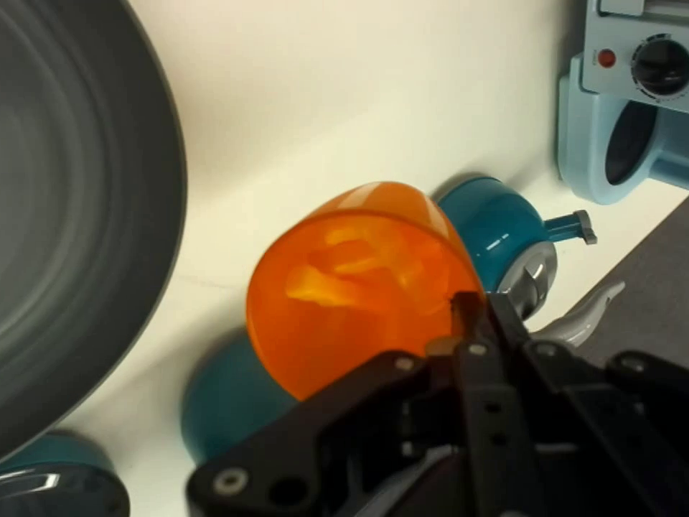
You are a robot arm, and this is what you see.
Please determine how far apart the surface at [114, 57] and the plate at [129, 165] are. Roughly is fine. I'd say 5 centimetres.
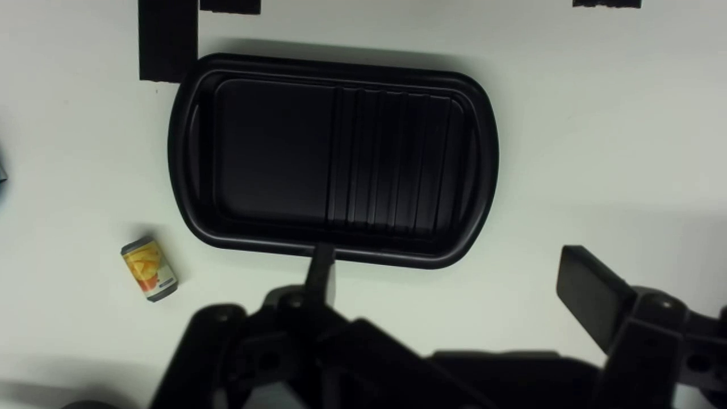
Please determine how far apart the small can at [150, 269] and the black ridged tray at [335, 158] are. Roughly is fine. I'd say 18 centimetres.
